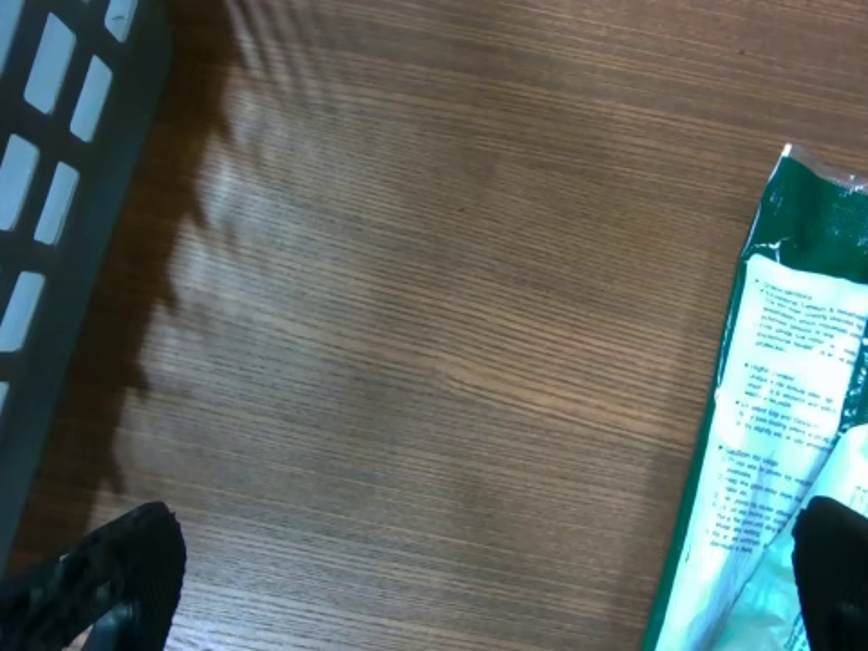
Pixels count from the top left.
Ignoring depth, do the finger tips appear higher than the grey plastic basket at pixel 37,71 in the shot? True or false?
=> False
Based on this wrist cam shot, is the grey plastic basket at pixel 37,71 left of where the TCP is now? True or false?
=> True
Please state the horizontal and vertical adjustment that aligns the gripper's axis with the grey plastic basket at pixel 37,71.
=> Left: 12.7 cm; up: 6.5 cm
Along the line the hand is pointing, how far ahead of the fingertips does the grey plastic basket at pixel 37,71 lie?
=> ~10.8 cm
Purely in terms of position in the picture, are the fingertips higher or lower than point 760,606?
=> Higher
